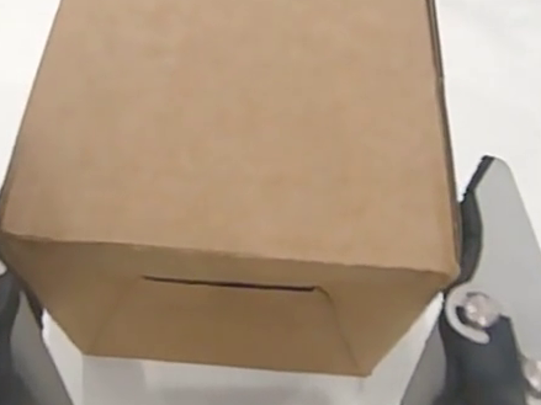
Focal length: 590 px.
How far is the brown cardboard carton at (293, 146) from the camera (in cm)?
10.2
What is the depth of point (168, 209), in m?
0.10
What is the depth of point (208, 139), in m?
0.10
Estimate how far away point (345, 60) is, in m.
0.12
